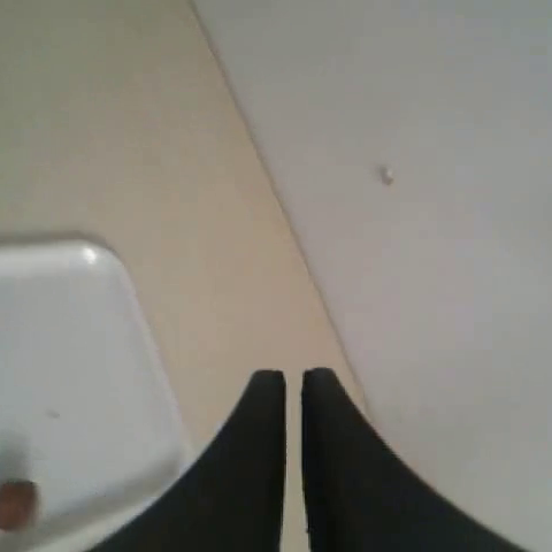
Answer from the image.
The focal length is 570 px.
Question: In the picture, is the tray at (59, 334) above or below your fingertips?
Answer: above

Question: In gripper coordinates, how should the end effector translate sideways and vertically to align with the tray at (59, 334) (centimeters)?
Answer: left 14.9 / down 10.7

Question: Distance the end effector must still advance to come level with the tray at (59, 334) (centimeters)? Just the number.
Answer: 23.3

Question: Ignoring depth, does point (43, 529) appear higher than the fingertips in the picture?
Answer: no

